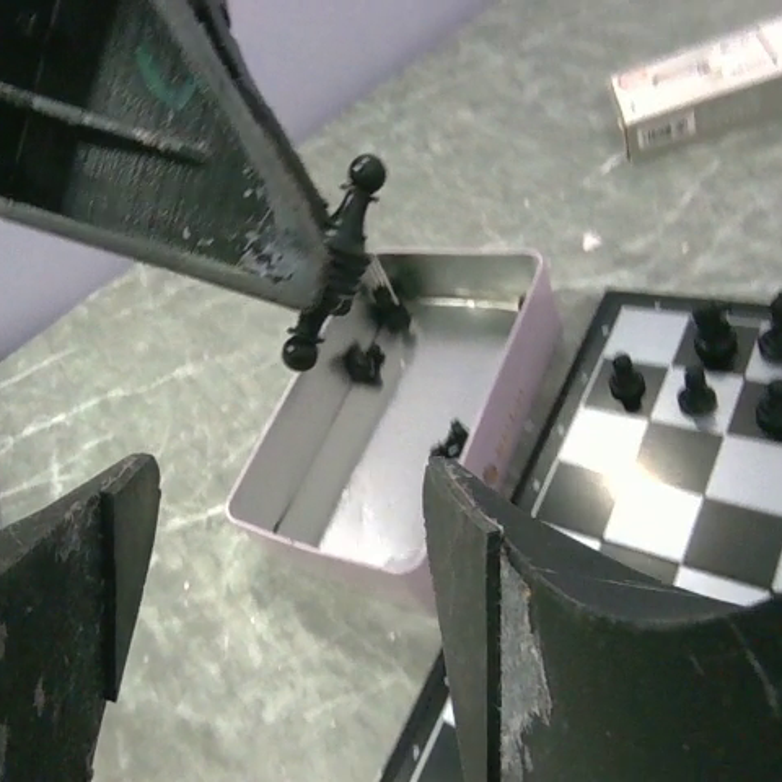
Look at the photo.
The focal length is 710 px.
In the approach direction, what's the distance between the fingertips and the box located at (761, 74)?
Around 31.8 centimeters.
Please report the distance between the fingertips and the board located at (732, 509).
Around 22.4 centimeters.
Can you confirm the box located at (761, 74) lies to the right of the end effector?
Yep.
